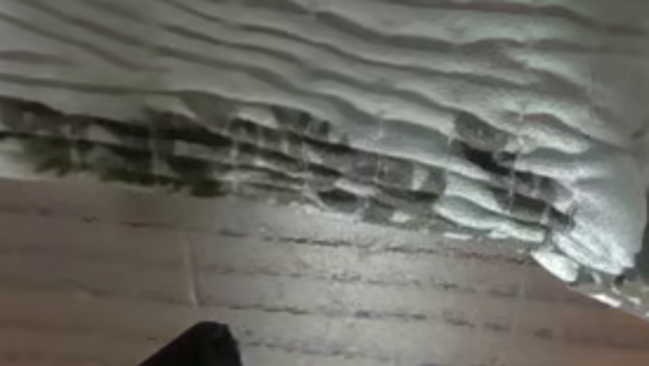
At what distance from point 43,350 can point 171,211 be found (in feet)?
0.111

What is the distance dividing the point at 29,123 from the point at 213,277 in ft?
0.120

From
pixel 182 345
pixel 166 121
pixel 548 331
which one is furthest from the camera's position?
pixel 548 331

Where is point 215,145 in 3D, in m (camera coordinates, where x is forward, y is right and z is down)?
(0.114, -0.015, -0.006)

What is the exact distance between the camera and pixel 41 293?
5.06 inches

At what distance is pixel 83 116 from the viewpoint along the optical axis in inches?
4.39

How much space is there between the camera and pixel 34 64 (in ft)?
0.351

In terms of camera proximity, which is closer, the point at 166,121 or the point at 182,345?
the point at 182,345

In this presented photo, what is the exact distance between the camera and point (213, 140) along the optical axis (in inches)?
4.48

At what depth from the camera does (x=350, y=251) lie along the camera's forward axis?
0.127 m

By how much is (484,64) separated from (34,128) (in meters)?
0.063

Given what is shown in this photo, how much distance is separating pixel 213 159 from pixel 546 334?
0.068 metres

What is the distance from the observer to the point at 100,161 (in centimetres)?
11.6

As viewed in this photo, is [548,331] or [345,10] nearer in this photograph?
[345,10]

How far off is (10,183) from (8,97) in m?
0.014

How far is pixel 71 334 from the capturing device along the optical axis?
13.3 cm

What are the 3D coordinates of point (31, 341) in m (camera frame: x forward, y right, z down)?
(0.134, -0.046, 0.024)

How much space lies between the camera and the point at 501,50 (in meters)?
0.107

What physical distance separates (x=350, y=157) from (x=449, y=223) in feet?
0.068

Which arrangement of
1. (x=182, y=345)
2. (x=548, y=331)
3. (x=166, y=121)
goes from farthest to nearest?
(x=548, y=331), (x=166, y=121), (x=182, y=345)

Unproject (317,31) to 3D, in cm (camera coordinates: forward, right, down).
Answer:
(10.5, -0.1, -2.1)

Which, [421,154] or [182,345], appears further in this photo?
[421,154]

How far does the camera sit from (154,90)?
0.359 ft
